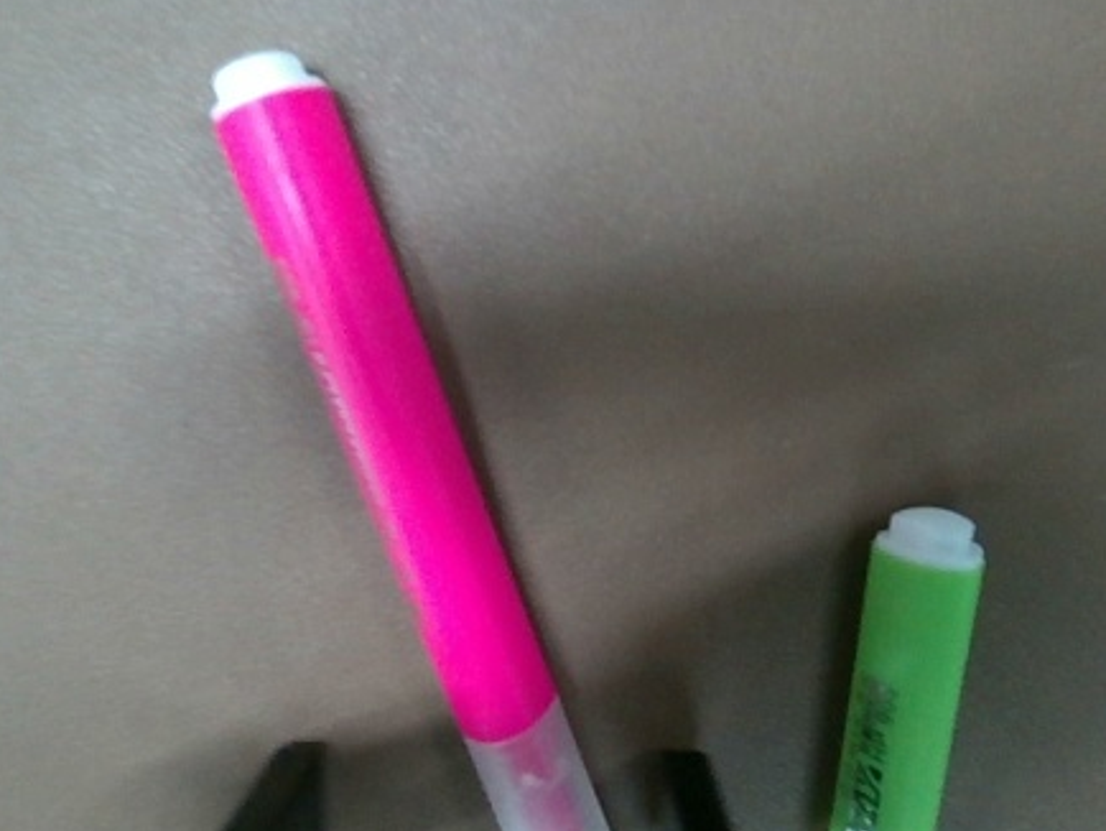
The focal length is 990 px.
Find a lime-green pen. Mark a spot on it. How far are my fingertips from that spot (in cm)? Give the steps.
Where the fingertips would meet: at (488, 802), depth ≈ 16.4 cm
Lime-green pen: at (913, 740), depth ≈ 14.4 cm
Forward = object depth - fingertip depth = 14.4 - 16.4 = -2.0 cm
Right of the fingertips ≈ 6.3 cm
Down from the fingertips ≈ -1.7 cm
Straight-line distance = √(forward² + right² + down²) = √((-2.0)² + 6.3² + (-1.7)²) = 6.8 cm
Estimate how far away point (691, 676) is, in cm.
15.3
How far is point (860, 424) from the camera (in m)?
0.146
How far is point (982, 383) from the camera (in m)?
0.145
